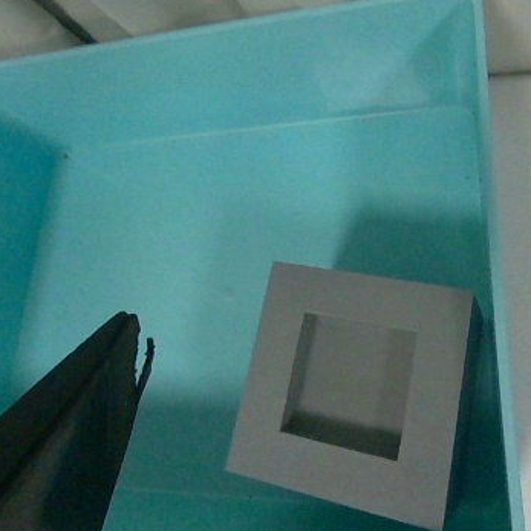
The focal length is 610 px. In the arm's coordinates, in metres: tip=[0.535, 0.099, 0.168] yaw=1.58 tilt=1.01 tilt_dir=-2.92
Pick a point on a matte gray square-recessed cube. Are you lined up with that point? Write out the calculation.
Matte gray square-recessed cube: at (349, 409)
Spot straight below the gripper: (454, 409)
Offset right in the picture ~ -0.044 m
Offset up in the picture ~ 0.001 m
Picture right, in the arm's axes = (cos(yaw), sin(yaw)) = (cos(1.58), sin(1.58)) = (-0.009, 1.000)
Picture up, in the arm's axes = (-sin(yaw), cos(yaw)) = (-1.000, -0.009)
Move = offset right * picture right + offset up * picture up = -0.044 * (-0.009, 1.000) + 0.001 * (-1.000, -0.009) = (-0.001, -0.044) m
Target = tip + move = (0.535, 0.099) + (-0.001, -0.044) = (0.534, 0.055) m
Length of the move = sqrt((-0.001)**2 + (-0.044)**2) = 0.044 m
Lined up (within 0.02 m)? 0.044 >= 0.02, so no
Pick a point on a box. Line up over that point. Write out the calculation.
Box: at (138, 176)
Spot straight below the gripper: (454, 409)
Offset right in the picture ~ -0.208 m
Offset up in the picture ~ 0.160 m
Picture right, in the arm's axes = (cos(yaw), sin(yaw)) = (cos(1.58), sin(1.58)) = (-0.009, 1.000)
Picture up, in the arm's axes = (-sin(yaw), cos(yaw)) = (-1.000, -0.009)
Move = offset right * picture right + offset up * picture up = -0.208 * (-0.009, 1.000) + 0.160 * (-1.000, -0.009) = (-0.158, -0.209) m
Target = tip + move = (0.535, 0.099) + (-0.158, -0.209) = (0.377, -0.110) m
Length of the move = sqrt((-0.158)**2 + (-0.209)**2) = 0.262 m
Lined up before the move (within 0.02 m)? 0.262 >= 0.02, so no
